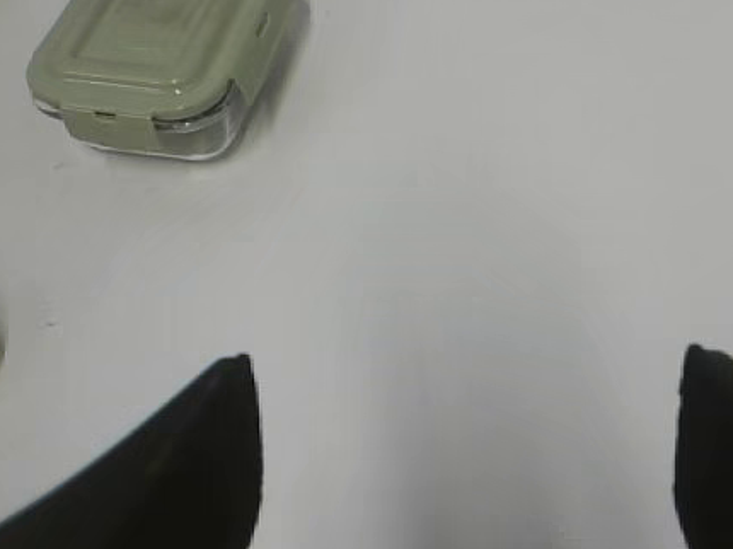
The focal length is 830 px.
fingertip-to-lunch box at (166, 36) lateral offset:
left by 14 centimeters
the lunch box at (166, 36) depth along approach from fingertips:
32 centimeters
